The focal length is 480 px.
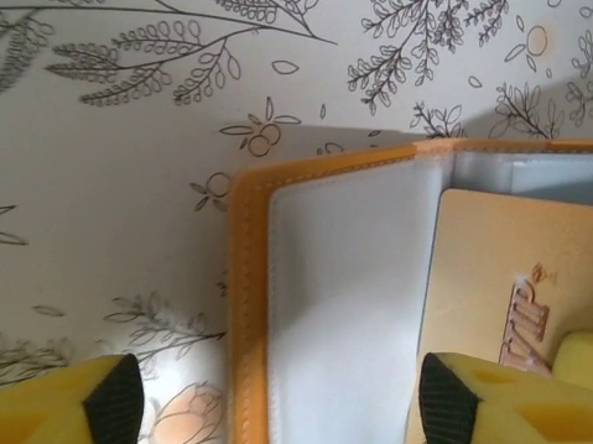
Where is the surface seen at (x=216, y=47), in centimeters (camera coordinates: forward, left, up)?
(10.0, 1.7, 3.7)

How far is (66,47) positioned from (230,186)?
0.143 feet

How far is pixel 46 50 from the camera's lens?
0.085 metres

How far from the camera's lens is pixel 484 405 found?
0.072 meters

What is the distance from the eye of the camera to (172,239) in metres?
0.105

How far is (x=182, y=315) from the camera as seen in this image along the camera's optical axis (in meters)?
0.111

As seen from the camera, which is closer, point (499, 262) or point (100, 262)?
point (100, 262)

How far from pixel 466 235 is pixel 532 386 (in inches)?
2.23

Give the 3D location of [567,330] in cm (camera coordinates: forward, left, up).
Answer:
(12.3, -6.7, -2.7)

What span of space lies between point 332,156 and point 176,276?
0.044m

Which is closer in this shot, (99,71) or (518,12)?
(99,71)

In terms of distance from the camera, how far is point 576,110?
16.3 centimetres

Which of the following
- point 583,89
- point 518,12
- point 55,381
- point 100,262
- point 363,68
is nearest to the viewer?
point 55,381

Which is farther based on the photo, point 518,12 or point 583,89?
point 583,89

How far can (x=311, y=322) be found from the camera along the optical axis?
0.108m

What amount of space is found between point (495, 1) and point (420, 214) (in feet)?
0.215

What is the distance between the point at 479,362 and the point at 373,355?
1.74 inches

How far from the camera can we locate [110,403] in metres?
0.081

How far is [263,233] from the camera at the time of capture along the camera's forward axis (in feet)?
0.304

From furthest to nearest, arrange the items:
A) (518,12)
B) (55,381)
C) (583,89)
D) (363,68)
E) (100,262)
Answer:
1. (583,89)
2. (518,12)
3. (363,68)
4. (100,262)
5. (55,381)

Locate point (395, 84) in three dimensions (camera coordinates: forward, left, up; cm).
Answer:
(12.5, -2.6, 3.6)

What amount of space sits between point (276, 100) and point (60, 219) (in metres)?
0.053

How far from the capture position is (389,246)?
4.75 inches
